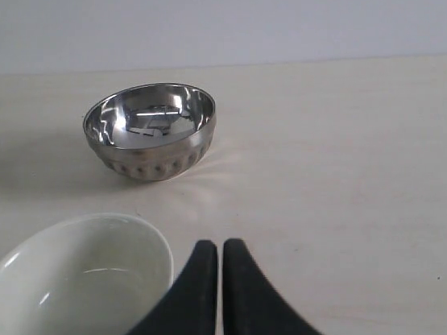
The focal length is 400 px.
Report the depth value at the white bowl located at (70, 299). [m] ~0.307 m.
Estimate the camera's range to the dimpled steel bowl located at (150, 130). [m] ~0.441 m.
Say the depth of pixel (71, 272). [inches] ~12.4 in.
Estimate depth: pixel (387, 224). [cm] ~35.9 cm.
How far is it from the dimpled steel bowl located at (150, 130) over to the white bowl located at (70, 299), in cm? ~19.9 cm.
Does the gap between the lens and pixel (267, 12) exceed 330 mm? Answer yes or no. Yes.
